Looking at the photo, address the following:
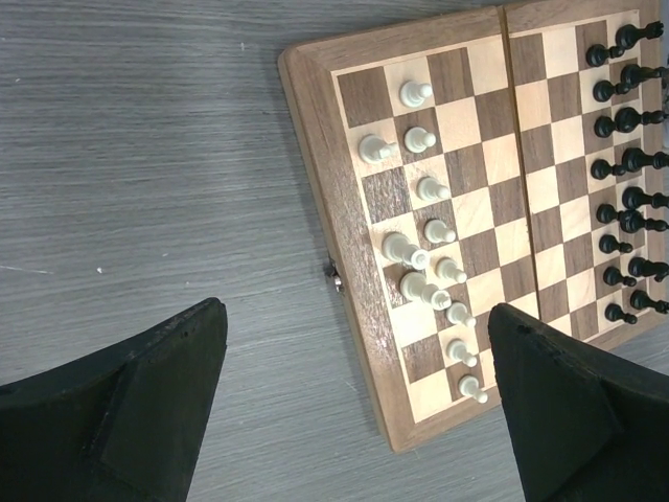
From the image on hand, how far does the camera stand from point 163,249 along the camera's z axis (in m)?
0.281

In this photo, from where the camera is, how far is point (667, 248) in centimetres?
41.5

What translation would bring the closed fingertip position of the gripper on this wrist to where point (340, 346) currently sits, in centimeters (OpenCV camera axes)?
(-0.3, 5.1, 18.1)

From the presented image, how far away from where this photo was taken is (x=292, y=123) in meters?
0.288

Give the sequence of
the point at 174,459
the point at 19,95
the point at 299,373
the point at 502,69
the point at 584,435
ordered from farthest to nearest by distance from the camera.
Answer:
1. the point at 299,373
2. the point at 502,69
3. the point at 19,95
4. the point at 174,459
5. the point at 584,435

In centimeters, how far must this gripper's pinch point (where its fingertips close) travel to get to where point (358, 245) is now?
14.4

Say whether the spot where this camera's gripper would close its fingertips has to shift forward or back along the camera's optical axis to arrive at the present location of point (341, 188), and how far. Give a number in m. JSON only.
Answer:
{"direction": "forward", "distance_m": 0.131}

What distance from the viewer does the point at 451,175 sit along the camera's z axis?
0.982 ft

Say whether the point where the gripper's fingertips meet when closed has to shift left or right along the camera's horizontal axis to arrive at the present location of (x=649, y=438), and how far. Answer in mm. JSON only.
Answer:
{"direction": "right", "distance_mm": 38}

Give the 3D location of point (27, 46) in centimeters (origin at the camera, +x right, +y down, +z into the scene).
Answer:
(-15.7, -10.5, 24.1)

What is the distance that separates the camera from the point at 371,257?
29.6 centimetres

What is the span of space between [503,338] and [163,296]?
0.221 meters

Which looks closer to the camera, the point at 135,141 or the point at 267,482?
the point at 135,141

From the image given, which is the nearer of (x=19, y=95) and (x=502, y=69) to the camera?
(x=19, y=95)

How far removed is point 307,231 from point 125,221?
0.110 meters

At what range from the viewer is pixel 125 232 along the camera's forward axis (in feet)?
0.895

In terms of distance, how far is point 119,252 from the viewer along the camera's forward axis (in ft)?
0.899

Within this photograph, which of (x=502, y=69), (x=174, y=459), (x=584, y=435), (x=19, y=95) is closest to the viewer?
(x=584, y=435)

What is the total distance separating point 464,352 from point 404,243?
0.325ft

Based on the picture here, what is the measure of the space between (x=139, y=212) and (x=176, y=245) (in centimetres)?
2.8

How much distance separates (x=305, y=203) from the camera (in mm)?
301

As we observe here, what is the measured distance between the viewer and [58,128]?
0.253 metres

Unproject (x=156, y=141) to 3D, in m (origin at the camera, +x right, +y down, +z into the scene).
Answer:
(-0.102, -0.063, 0.268)

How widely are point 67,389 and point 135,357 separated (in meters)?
0.019

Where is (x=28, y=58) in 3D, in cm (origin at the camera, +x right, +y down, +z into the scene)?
(-15.8, -10.0, 24.3)

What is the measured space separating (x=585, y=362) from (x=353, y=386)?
0.880ft

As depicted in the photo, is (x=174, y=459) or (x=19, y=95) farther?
(x=19, y=95)
